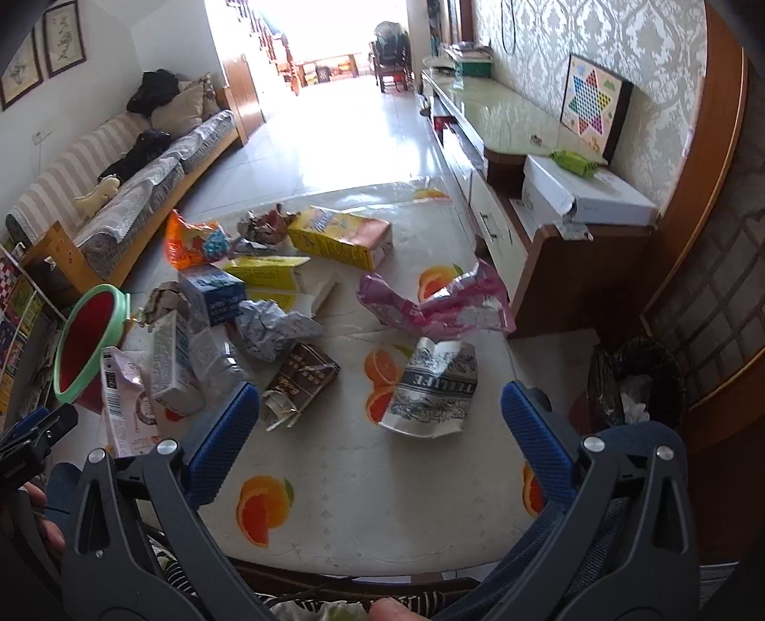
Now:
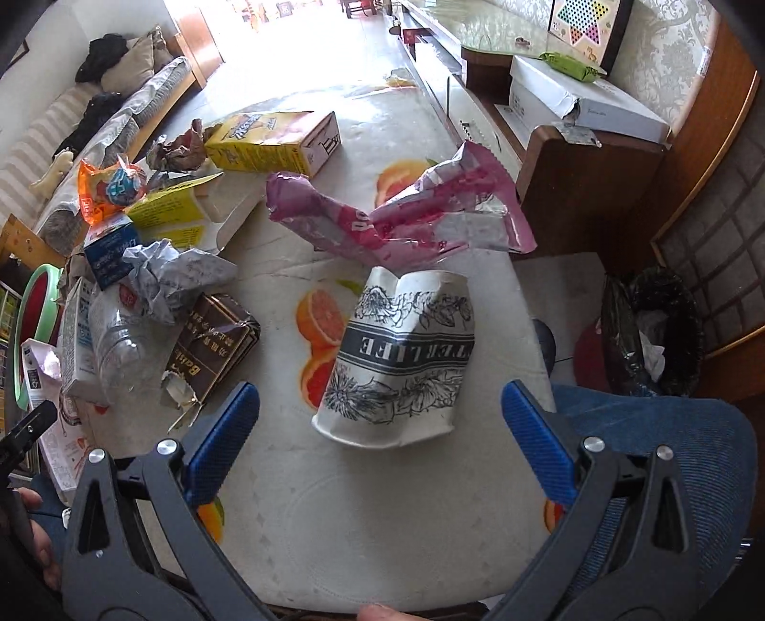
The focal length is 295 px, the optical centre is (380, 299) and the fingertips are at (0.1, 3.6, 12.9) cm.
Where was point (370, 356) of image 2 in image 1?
[419, 384]
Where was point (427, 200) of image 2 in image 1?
[453, 299]
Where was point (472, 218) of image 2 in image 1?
[480, 311]
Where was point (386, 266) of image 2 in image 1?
[428, 337]
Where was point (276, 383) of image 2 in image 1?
[348, 406]
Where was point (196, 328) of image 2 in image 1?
[297, 365]
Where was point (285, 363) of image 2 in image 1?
[355, 393]
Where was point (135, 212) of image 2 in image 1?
[233, 271]
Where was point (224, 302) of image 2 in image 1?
[316, 350]
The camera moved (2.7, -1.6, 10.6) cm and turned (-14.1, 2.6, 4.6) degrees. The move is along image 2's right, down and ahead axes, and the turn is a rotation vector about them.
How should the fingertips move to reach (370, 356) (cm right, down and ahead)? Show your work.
In image 1: (419, 384)
Lens distortion: too large to triangulate
Depth by eye: about 12.0 cm
Right of the camera = (x - centre x) * depth / focal length = (370 - 380) * 12.0 / 295 = -0.4 cm
Down from the camera = (y - centre y) * depth / focal length = (356 - 299) * 12.0 / 295 = 2.3 cm
Offset = (right, down, depth) - fingertips = (-0.4, 2.3, 12.0) - (0.1, 3.6, 12.9) = (-0.5, -1.3, -0.9) cm
Is that point where the fingertips would close? maybe
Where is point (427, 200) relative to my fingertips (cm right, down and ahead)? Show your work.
In image 1: (453, 299)
Lens distortion: too large to triangulate
Depth by eye: about 15.3 cm
Right of the camera: about 2.5 cm
Down from the camera: about -5.4 cm
Offset = (right, down, depth) - fingertips = (2.5, -5.4, 15.3) - (0.1, 3.6, 12.9) = (2.4, -9.0, 2.4) cm
Is that point where the fingertips would close? no
